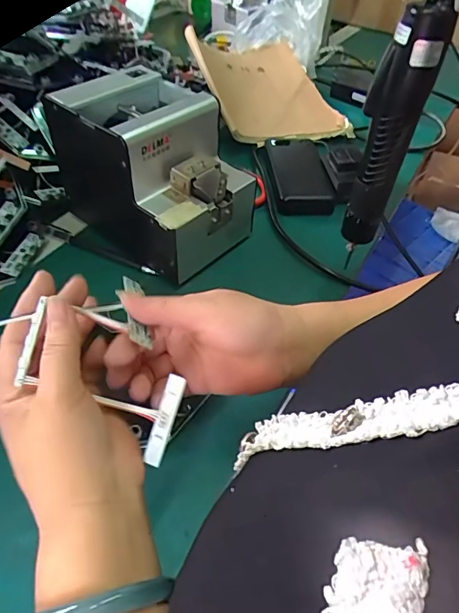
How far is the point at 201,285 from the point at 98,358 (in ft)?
0.606

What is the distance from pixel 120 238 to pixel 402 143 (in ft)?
0.965

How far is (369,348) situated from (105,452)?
6.70 inches

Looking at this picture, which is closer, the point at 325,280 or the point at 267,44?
the point at 325,280

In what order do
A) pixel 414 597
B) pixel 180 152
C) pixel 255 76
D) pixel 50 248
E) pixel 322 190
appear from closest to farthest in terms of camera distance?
pixel 414 597 < pixel 180 152 < pixel 50 248 < pixel 322 190 < pixel 255 76

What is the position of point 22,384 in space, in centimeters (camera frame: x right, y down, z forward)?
(-11.9, 4.5, 25.4)

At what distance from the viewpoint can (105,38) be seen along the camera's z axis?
606 mm

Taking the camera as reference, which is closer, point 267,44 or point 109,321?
point 109,321

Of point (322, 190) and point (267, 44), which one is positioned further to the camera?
point (267, 44)

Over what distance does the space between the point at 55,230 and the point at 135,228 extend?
0.434 ft

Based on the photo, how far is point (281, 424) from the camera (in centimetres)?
22.6

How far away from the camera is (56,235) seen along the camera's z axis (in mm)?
519

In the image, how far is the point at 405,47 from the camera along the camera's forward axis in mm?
331

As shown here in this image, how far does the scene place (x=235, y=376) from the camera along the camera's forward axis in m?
0.318

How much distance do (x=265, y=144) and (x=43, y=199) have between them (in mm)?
320

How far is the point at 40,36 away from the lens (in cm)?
57.4

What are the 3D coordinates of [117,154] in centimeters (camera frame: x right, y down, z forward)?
(-10.2, -13.7, 40.0)

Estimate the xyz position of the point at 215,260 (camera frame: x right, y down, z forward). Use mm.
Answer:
(-15, -52, 492)

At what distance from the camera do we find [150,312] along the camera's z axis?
0.288 m

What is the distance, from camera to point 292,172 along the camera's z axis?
0.588 meters

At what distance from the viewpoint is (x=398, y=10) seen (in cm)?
133.5

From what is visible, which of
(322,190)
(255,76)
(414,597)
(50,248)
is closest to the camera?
(414,597)

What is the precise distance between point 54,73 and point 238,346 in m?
0.515
